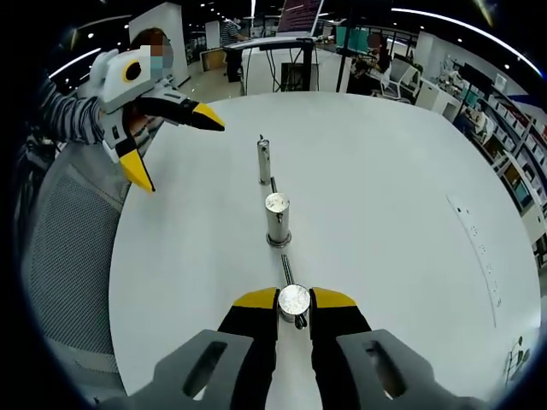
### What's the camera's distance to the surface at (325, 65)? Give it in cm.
Approx. 138.5 centimetres.

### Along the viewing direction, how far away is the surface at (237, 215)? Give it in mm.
Approx. 210 millimetres.

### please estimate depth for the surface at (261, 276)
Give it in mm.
Approx. 169 millimetres.

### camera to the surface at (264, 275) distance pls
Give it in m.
Approx. 0.170 metres.

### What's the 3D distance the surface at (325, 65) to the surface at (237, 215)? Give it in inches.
Approx. 76.8 inches.

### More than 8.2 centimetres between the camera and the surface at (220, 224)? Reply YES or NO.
YES.

